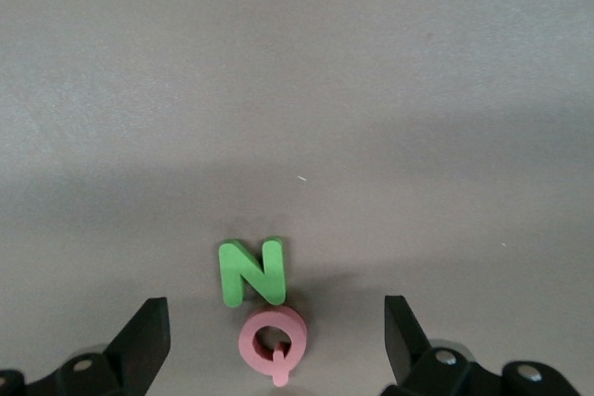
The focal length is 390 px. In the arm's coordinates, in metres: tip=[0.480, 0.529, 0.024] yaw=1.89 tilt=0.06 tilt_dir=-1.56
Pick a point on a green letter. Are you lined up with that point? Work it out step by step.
Green letter: at (237, 266)
Where the gripper would land: (281, 284)
Gap right in the picture ≈ -0.021 m
Gap up in the picture ≈ 0.009 m
Picture right, in the arm's axes = (cos(yaw), sin(yaw)) = (cos(1.89), sin(1.89)) = (-0.314, 0.949)
Picture up, in the arm's axes = (-sin(yaw), cos(yaw)) = (-0.949, -0.314)
Move = gap right · picture right + gap up · picture up = -0.021 · (-0.314, 0.949) + 0.009 · (-0.949, -0.314) = (-0.002, -0.023) m
Goal = tip + move = (0.480, 0.529) + (-0.002, -0.023) = (0.478, 0.506) m
Length of the move = √((-0.002)² + (-0.023)²) = 0.023 m
Lined up (within 0.02 m)? 0.023 ≥ 0.02, so no
